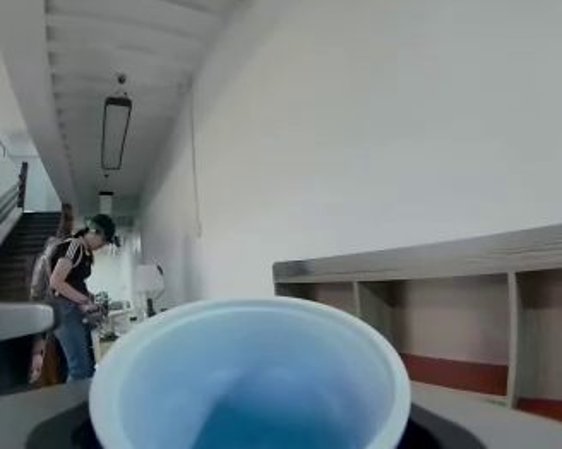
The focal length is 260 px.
is the camera less than 8.3 inches away from point (x=233, y=309)
Write 1 for yes and 0 for no.
1
Going by depth from the camera, is point (x=191, y=50) the nearer one relative to point (x=494, y=211)? Write 1 for yes and 0 for no.
0
How far is the cup at (x=249, y=417) located from point (x=334, y=271) in inches? Tell me briefly.
~27.0 inches
